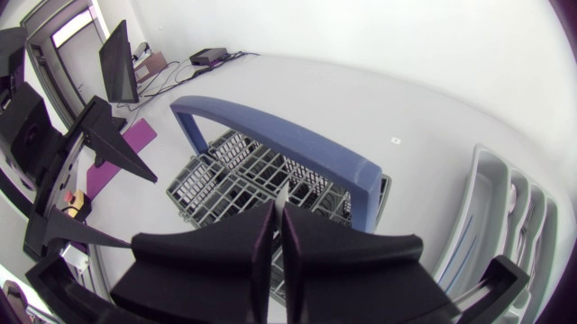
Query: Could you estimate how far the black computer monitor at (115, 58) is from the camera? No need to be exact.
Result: 65 cm
